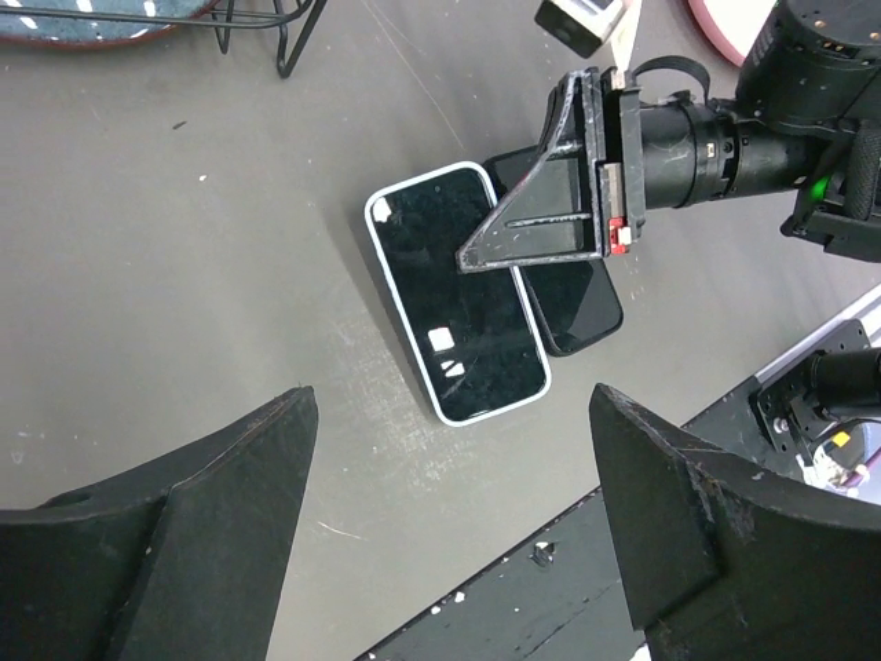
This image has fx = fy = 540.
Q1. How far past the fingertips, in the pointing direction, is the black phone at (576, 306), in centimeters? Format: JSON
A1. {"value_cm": 18.6}

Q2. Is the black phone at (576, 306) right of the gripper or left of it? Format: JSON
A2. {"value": "right"}

